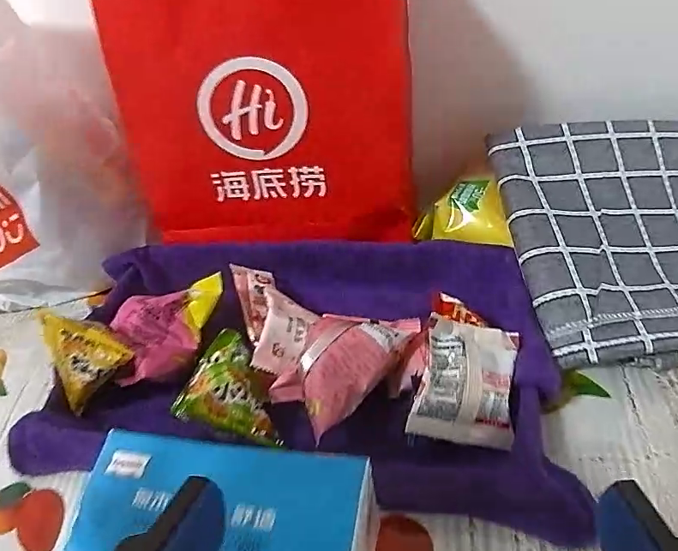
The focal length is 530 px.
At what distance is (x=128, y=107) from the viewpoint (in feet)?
1.271

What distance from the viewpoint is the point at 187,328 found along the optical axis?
0.358 metres

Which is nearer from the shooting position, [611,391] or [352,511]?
[352,511]

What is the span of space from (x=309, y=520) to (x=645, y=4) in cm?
48.9

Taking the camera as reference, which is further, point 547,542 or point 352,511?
point 547,542

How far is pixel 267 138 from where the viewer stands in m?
0.392

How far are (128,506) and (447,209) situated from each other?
0.331 m

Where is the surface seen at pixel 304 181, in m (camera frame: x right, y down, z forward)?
(-0.028, -0.074, 0.412)

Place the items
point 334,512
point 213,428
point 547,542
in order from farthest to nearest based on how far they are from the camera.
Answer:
point 213,428
point 547,542
point 334,512

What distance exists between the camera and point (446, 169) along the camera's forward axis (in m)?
0.509

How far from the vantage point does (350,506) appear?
0.749 ft

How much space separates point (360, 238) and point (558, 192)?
0.170 meters

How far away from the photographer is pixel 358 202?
0.418 metres

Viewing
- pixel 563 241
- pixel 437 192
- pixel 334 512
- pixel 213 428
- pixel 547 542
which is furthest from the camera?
pixel 437 192

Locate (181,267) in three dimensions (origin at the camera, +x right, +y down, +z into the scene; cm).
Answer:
(-14.2, -0.9, 46.2)

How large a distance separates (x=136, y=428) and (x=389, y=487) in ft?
0.627

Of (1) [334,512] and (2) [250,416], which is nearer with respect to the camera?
(1) [334,512]

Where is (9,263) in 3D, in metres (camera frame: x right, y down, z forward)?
(-0.319, -0.022, 0.439)

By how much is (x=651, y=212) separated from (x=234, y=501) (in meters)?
0.391

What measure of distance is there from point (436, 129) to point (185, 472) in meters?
0.378

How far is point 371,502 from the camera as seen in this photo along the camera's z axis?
0.835 ft

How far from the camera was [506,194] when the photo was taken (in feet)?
1.362

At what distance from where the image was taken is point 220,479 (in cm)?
24.6
